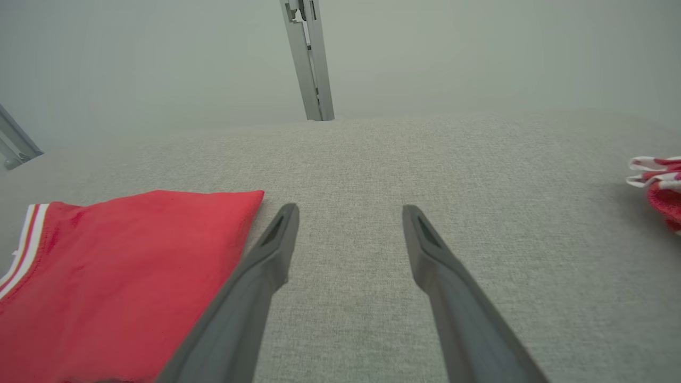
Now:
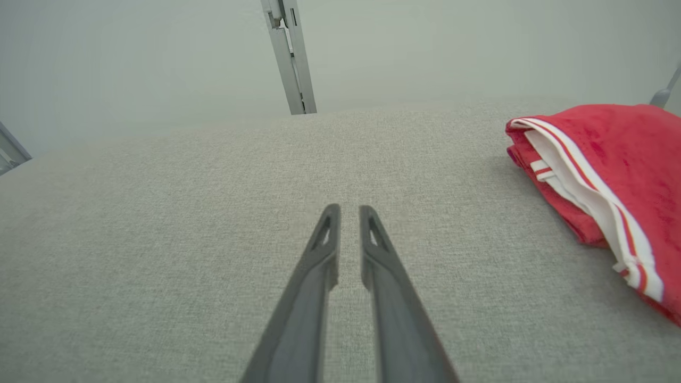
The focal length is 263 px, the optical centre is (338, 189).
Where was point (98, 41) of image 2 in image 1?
[103, 31]
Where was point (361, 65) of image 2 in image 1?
[384, 64]
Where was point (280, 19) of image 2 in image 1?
[296, 10]
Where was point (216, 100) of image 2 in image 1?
[226, 97]
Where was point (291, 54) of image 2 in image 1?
[308, 47]
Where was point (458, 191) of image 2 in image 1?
[522, 246]
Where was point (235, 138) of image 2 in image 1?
[245, 149]
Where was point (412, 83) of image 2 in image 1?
[440, 85]
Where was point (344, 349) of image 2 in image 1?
out of view
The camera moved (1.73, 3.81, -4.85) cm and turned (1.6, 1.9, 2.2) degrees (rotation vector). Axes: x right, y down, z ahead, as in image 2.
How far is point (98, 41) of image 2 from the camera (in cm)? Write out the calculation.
Match in image 1: (103, 31)
Lens distortion: too large to triangulate
Depth by eye ≈ 63.3 cm
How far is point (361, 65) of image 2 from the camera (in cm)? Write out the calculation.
Match in image 1: (384, 64)
Lens distortion: small
With the camera's turn undone = (384, 64) rotated by (-1.6, -1.9, -2.2) degrees = (370, 72)
Shift in x = 370 - 361 = 9 px, too small to triangulate
Depth by eye ≈ 64.9 cm
